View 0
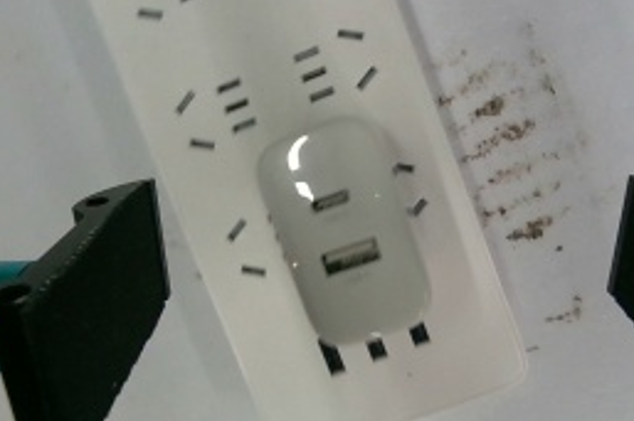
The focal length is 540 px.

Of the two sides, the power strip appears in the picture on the left.
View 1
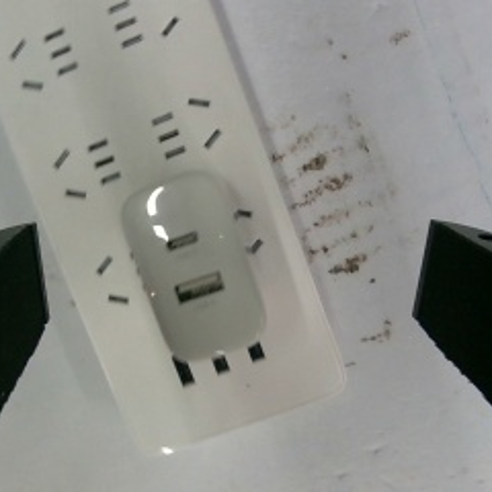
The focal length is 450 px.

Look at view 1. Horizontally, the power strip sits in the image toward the left.
